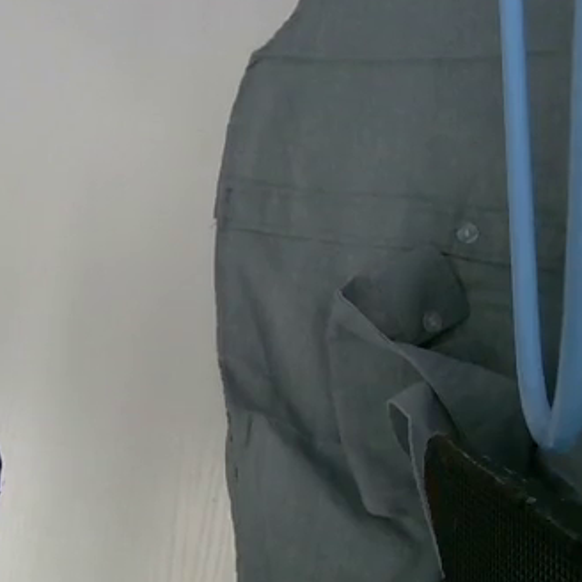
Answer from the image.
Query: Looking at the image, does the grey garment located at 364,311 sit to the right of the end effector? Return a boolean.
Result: True
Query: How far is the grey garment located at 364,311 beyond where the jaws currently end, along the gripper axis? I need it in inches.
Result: 6.7 in or so.
